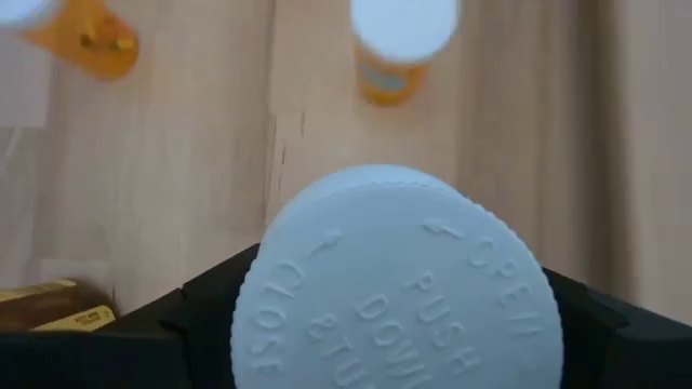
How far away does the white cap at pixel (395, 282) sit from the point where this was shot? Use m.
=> Close to 0.060 metres.
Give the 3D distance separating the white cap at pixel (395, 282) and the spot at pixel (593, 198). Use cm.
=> Roughly 19.6 centimetres.
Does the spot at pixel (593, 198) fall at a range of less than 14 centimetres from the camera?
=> Nope.
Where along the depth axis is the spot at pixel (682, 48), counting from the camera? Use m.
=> Depth: 0.206 metres.
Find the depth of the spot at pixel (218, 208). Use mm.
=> I'd estimate 207 millimetres.
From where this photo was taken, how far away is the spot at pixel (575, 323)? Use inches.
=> Close to 2.6 inches.
